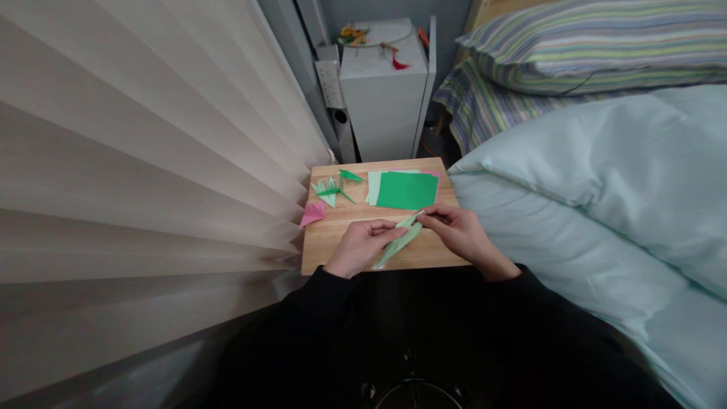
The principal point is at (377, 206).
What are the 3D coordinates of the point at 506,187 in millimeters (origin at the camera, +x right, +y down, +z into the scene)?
(294, -56, 409)

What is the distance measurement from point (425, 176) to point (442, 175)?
0.048 m

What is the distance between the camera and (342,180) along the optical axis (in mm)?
528

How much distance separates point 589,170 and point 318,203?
0.561 metres

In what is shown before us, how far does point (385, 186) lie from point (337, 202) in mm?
146

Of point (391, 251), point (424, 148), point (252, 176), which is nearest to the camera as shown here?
point (391, 251)

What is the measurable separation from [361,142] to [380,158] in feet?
0.466

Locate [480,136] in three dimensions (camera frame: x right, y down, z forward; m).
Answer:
(0.338, -0.306, 0.591)

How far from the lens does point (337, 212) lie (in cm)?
47.8

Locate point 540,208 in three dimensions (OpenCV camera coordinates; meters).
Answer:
(0.326, 0.005, 0.360)

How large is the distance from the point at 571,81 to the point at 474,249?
666 mm

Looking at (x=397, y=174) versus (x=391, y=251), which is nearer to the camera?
(x=391, y=251)

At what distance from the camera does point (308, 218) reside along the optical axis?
1.506 ft

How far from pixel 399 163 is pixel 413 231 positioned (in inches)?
14.02

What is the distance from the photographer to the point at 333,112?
0.726 meters

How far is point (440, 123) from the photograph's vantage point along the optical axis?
1113 mm

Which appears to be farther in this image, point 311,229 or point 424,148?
point 424,148

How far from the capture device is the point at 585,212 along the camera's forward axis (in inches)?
12.46

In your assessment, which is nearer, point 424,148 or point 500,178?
point 500,178

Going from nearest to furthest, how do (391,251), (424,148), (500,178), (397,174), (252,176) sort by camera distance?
(391,251) → (252,176) → (500,178) → (397,174) → (424,148)

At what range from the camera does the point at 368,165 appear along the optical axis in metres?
0.550

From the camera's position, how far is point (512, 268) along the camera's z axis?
218 mm

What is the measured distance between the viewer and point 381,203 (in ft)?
1.572
